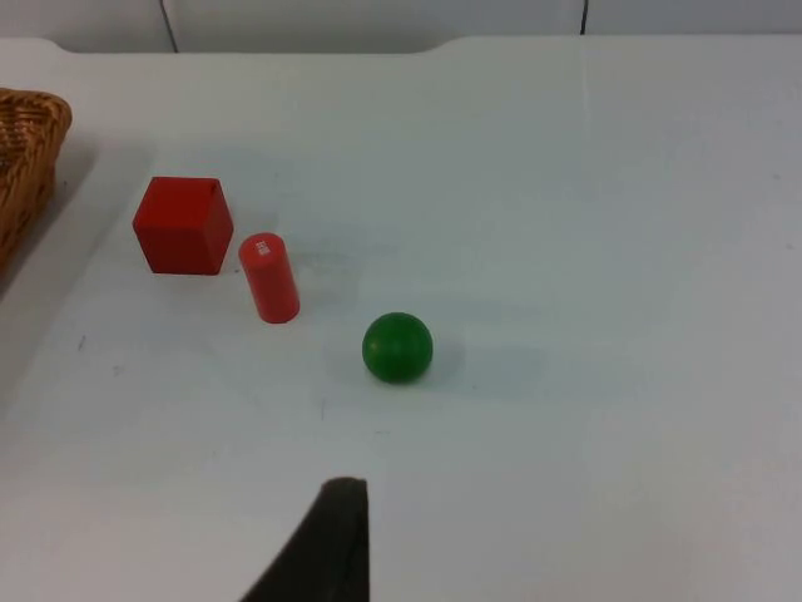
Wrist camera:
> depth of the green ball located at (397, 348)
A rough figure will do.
about 45 centimeters
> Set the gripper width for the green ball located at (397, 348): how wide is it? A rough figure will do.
about 4 centimeters
